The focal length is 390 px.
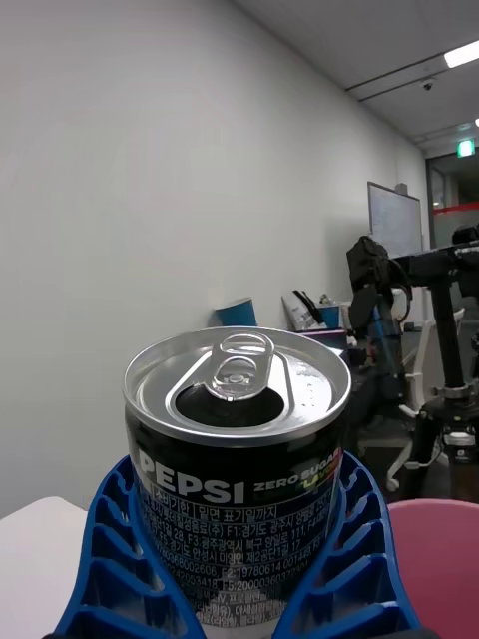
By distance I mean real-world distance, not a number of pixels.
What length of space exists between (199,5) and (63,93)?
112.0 centimetres

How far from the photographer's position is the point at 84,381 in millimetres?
1456

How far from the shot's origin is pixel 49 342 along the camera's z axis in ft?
4.455

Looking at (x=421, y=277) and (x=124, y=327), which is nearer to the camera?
(x=421, y=277)

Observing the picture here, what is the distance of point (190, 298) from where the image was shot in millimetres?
1909

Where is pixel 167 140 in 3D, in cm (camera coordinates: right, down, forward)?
(-31.9, -84.9, 181.4)

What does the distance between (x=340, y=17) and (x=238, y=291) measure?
210.7cm

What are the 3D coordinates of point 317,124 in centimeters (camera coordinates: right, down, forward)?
(65.0, -156.8, 307.6)

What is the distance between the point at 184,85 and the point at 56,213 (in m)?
1.017

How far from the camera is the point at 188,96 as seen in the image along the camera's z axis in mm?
1935

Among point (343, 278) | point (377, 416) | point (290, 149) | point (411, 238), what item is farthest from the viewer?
point (411, 238)

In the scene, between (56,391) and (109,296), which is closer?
(56,391)

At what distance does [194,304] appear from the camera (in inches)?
75.89

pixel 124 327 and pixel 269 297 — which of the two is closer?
pixel 124 327

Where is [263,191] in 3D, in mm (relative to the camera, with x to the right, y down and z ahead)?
(176, -817, 2438)

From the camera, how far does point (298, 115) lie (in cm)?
282.9

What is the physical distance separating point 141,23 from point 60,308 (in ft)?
4.400

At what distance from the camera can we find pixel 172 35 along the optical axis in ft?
6.133

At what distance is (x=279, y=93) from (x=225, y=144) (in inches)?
33.05

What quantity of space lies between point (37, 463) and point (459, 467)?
4.151ft

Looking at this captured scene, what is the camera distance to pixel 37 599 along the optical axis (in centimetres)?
55.1

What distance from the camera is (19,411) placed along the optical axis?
1271 millimetres

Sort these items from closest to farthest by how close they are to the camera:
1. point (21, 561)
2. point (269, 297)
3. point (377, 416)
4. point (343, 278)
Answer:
point (377, 416)
point (21, 561)
point (269, 297)
point (343, 278)
